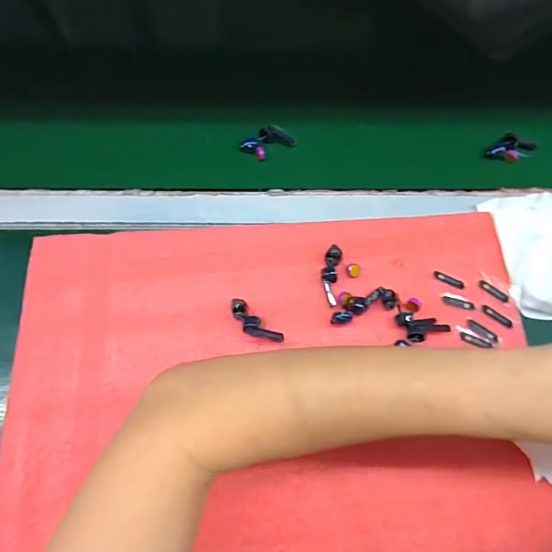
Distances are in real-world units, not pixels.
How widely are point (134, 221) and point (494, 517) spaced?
1.228 ft

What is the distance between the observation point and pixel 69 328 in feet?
1.156

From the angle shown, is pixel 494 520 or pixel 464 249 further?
pixel 464 249

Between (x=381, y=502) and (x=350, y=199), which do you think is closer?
(x=381, y=502)

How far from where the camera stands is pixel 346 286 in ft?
1.191

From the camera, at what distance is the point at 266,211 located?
0.408 meters

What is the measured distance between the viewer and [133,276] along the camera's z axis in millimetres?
369

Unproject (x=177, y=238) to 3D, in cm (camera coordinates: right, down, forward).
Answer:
(-8.7, -3.3, 38.5)

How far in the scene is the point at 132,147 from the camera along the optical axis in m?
0.863

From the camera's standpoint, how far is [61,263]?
372mm

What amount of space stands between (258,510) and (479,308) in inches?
9.32

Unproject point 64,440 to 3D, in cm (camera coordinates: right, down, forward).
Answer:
(-15.8, 12.3, 32.5)

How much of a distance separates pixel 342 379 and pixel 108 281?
0.234 metres

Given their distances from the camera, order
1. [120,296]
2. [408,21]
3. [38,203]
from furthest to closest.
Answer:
[408,21] > [38,203] > [120,296]

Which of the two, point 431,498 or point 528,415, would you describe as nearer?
point 528,415

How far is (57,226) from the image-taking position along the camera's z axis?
15.65 inches

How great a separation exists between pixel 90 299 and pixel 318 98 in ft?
2.325

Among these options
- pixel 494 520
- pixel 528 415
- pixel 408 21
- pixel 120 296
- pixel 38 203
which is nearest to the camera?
pixel 528 415

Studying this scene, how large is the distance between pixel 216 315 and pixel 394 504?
19.3 cm

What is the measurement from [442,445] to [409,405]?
0.140 metres

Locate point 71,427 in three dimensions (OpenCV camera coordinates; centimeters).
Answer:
(-15.4, 11.4, 32.7)

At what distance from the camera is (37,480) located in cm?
31.5

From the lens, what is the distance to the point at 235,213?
410 millimetres
